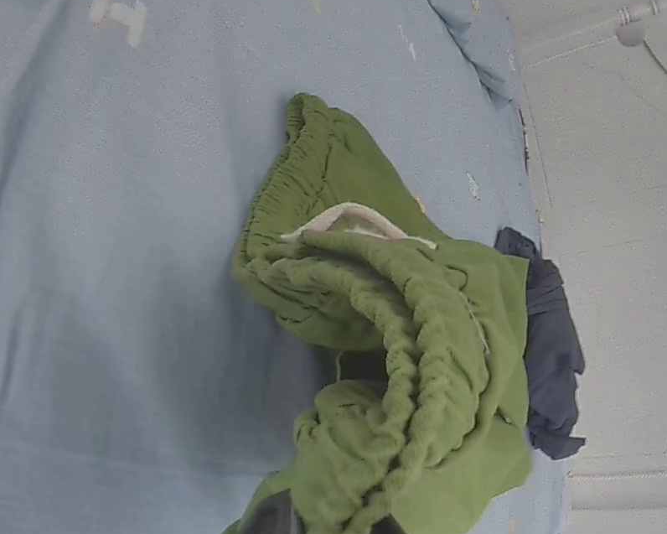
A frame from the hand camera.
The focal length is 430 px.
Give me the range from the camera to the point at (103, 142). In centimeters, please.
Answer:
16.0 centimeters
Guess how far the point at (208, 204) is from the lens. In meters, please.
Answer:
0.202 meters
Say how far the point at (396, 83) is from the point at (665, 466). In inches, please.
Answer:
36.7 inches
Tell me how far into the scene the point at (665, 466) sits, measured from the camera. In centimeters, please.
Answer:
73.5 centimeters
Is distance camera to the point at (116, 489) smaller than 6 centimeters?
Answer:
no
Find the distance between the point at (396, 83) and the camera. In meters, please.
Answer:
0.447 meters
